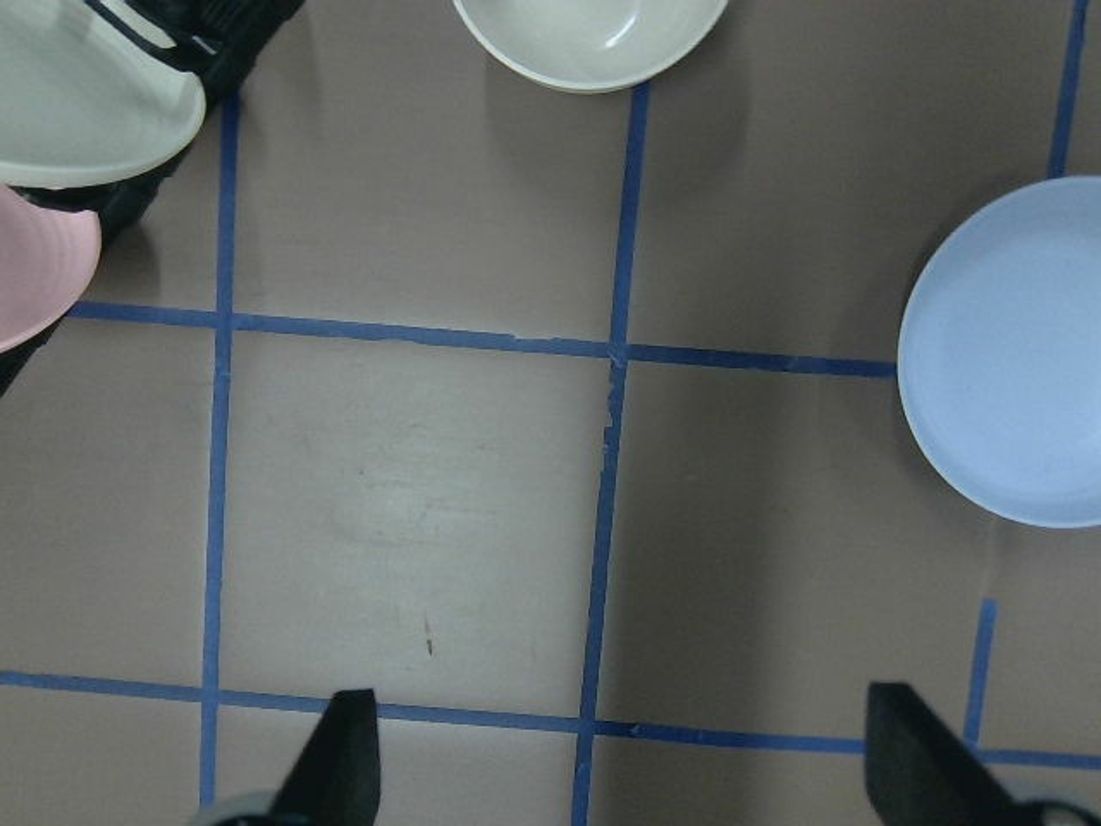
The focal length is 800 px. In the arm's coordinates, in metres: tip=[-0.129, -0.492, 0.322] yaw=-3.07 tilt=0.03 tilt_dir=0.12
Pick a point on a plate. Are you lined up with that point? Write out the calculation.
Plate: pixel (1000, 343)
Where the gripper would land: (590, 451)
Error right in the picture ≈ 0.244 m
Error up in the picture ≈ 0.063 m
Picture right, in the arm's axes = (cos(yaw), sin(yaw)) = (cos(-3.07), sin(-3.07)) = (-0.997, -0.072)
Picture up, in the arm's axes = (-sin(yaw), cos(yaw)) = (0.072, -0.997)
Move = error right · picture right + error up · picture up = 0.244 · (-0.997, -0.072) + 0.063 · (0.072, -0.997) = (-0.239, -0.080) m
New position = tip + move = (-0.129, -0.492) + (-0.239, -0.080) = (-0.368, -0.572) m
Distance to move = √((-0.239)² + (-0.080)²) = 0.252 m
Lined up (within 0.02 m)? 0.252 ≥ 0.02, so no
